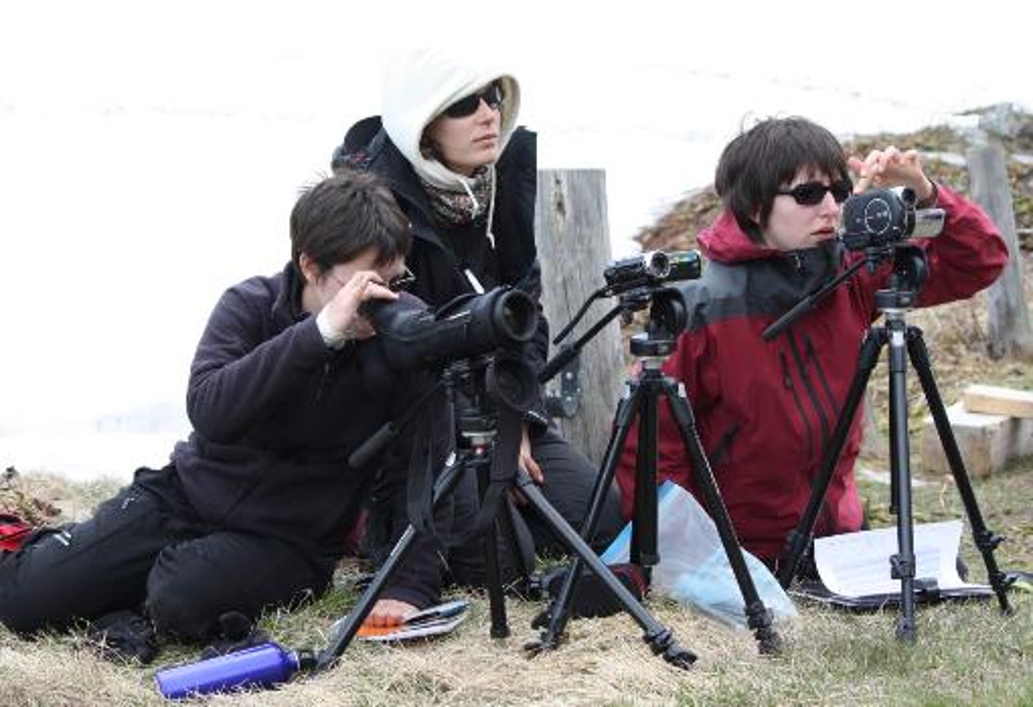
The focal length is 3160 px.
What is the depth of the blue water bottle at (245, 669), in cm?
730.5
